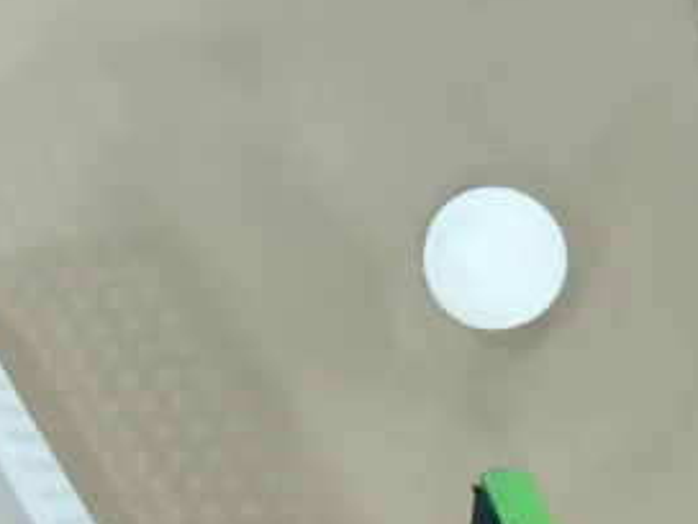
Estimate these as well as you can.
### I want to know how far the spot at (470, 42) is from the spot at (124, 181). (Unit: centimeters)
About 15.2 cm apart.

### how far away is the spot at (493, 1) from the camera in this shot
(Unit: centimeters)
That's 37.8 cm.

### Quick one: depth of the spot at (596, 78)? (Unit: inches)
It's 14.6 in away.

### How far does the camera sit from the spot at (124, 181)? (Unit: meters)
That's 0.362 m.

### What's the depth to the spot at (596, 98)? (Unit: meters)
Roughly 0.369 m from the viewpoint.

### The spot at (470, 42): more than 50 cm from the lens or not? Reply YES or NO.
NO

